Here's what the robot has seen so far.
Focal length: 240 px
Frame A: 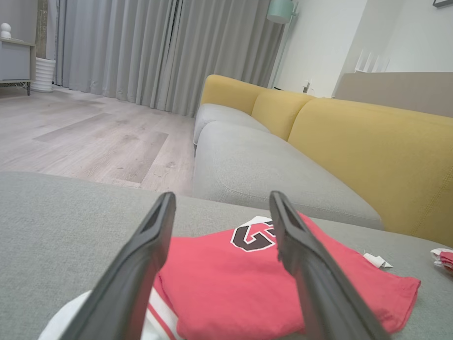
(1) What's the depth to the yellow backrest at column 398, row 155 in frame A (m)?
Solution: Estimated at 0.80 meters.
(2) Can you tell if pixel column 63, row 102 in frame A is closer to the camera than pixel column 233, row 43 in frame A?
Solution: yep
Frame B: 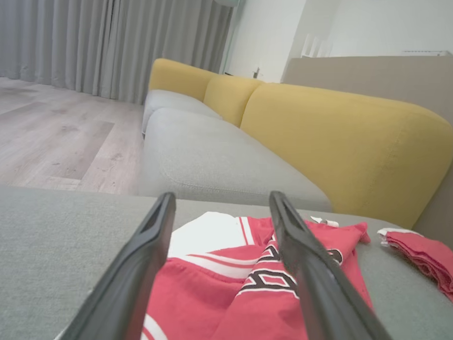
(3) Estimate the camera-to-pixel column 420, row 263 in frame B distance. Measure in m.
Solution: Maybe 0.37 meters.
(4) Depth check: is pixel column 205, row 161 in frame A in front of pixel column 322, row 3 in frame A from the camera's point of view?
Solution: yep
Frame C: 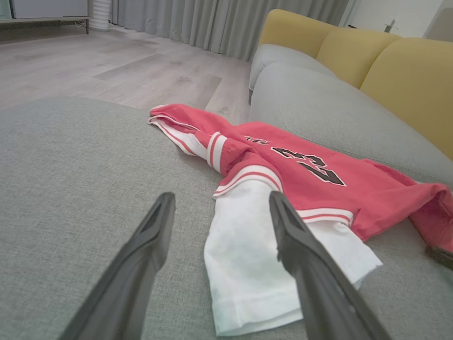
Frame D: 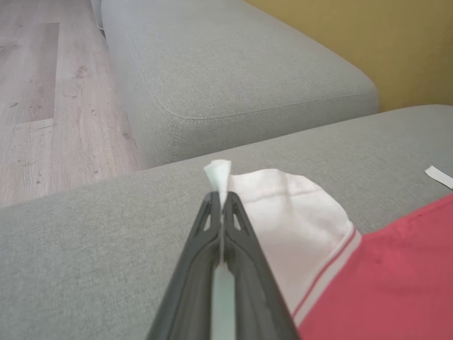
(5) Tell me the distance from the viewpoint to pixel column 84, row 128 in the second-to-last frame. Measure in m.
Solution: Around 0.29 meters.
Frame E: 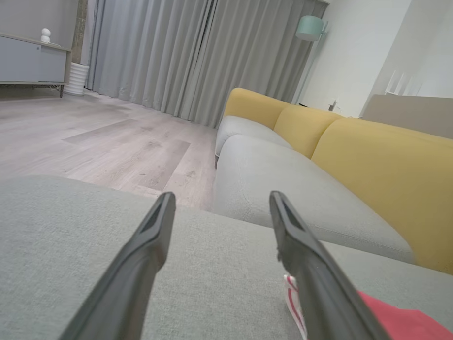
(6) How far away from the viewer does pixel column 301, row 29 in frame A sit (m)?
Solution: About 2.80 meters from the camera.
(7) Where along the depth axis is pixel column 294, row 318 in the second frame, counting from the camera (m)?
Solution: Pixel column 294, row 318 in the second frame sits about 0.17 meters away.
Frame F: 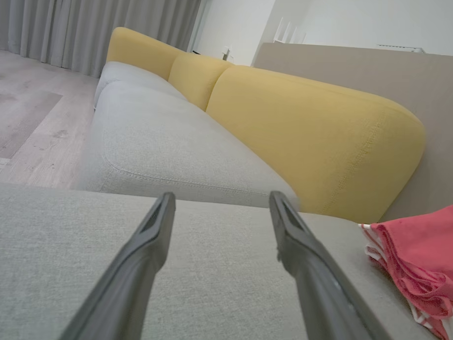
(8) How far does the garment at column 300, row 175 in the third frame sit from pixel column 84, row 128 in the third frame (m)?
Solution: I'd say 0.26 meters.
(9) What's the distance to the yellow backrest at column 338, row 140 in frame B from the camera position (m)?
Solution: Maybe 0.85 meters.
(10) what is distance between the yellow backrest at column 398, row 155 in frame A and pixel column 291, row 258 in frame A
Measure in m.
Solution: Looks like 0.91 meters.
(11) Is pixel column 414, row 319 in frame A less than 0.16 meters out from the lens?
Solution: nope
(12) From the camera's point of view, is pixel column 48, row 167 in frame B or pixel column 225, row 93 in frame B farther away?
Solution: It's pixel column 225, row 93 in frame B.
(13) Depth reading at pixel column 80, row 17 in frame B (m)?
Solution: About 2.88 meters.
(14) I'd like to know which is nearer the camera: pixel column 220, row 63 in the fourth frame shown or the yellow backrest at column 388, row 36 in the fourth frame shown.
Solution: Going with pixel column 220, row 63 in the fourth frame shown.
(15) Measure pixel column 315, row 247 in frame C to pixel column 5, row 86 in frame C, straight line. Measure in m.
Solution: Close to 1.55 meters.
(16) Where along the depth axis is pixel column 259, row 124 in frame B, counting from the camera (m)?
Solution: I'd say 1.44 meters.
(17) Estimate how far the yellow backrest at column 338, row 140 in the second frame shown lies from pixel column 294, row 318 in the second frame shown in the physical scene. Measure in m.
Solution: About 0.78 meters.
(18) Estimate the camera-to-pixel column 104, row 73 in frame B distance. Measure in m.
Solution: About 3.17 meters from the camera.
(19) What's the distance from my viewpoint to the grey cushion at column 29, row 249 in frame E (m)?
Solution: Its depth is about 0.23 meters.
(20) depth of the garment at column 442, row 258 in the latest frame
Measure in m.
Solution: 0.29 meters or so.
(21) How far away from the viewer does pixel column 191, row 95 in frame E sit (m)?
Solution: Depth: 3.59 meters.
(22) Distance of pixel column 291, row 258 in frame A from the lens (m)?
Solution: The depth is 0.08 meters.
